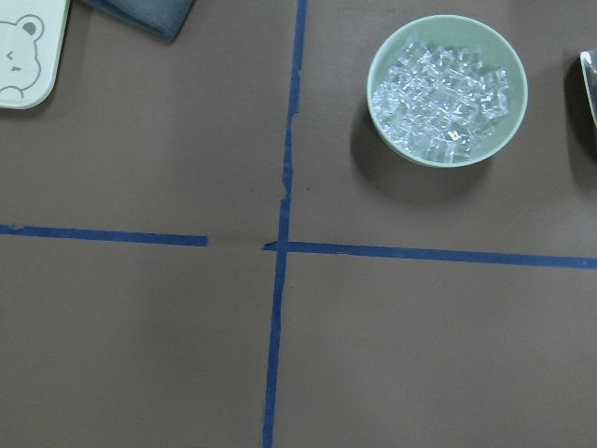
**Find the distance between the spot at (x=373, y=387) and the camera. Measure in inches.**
About 16 inches.

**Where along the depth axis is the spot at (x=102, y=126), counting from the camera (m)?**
About 0.43 metres.

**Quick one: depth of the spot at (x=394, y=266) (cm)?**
About 41 centimetres.

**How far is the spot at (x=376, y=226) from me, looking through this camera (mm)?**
About 413 millimetres.

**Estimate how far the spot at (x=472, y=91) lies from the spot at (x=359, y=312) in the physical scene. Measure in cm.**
About 23 centimetres.

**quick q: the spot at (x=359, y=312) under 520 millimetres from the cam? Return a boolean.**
True

